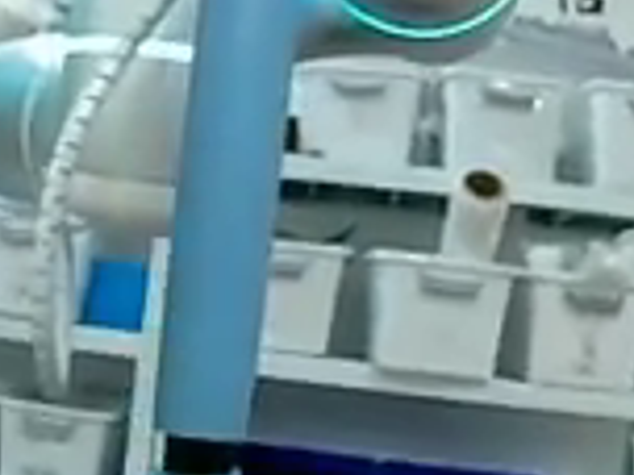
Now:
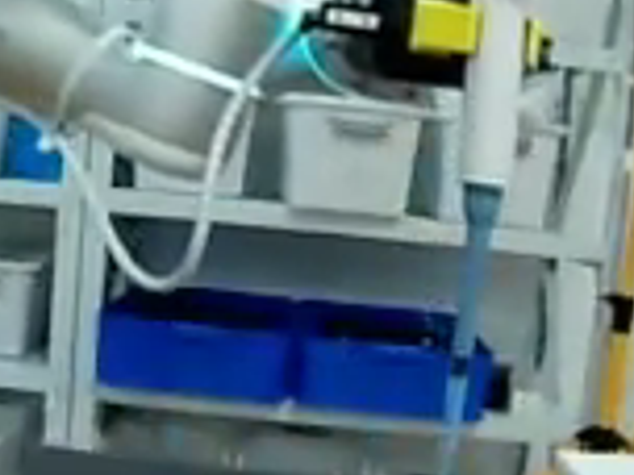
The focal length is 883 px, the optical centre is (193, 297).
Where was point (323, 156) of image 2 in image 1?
[411, 315]
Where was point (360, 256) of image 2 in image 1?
[445, 419]
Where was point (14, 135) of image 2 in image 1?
[97, 281]
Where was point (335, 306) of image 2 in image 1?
[417, 468]
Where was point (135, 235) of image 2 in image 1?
hidden
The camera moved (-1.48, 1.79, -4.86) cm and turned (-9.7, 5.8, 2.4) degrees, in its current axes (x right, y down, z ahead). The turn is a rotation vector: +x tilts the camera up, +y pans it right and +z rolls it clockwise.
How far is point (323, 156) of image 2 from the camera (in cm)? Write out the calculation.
Match in image 1: (411, 315)
Lens distortion: small
With the camera's turn undone = (411, 315) rotated by (9.7, -5.8, -2.4) degrees = (317, 158)
Parallax in x = 317 - 323 = -6 px, too small to triangulate
Estimated depth ~ 176.3 cm
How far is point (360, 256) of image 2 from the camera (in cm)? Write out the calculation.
Match in image 1: (445, 419)
Lens distortion: too large to triangulate
Estimated depth ~ 238.5 cm
